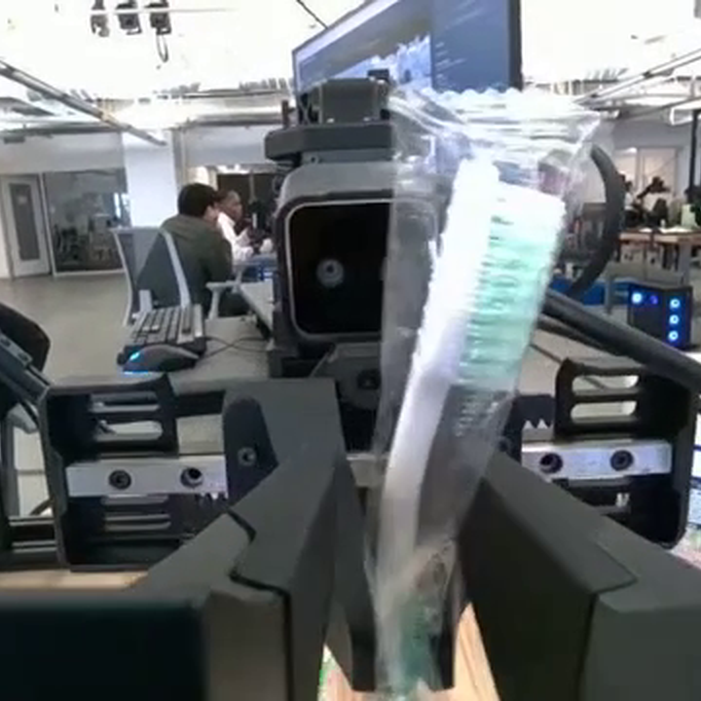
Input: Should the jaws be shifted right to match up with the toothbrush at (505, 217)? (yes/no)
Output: Yes
